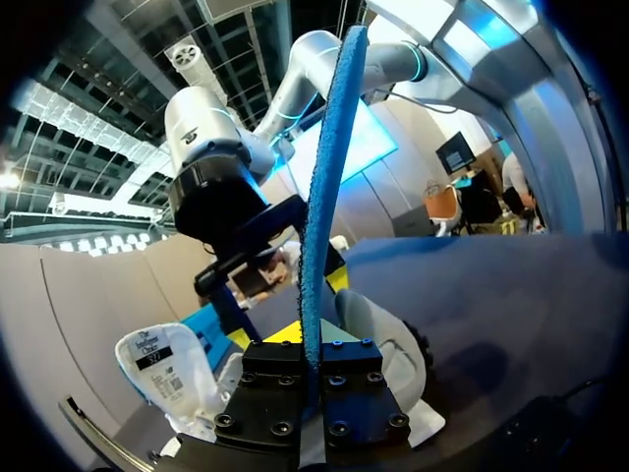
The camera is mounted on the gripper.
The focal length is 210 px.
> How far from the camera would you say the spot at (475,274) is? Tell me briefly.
Approximately 0.219 m.
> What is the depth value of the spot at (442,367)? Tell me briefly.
Estimated at 0.135 m.
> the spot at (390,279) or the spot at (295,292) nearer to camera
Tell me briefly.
the spot at (390,279)
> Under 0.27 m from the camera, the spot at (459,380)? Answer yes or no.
yes
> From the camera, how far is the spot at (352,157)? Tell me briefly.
Roughly 1.832 m.
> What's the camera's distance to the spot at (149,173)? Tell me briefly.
Estimated at 3.866 m.
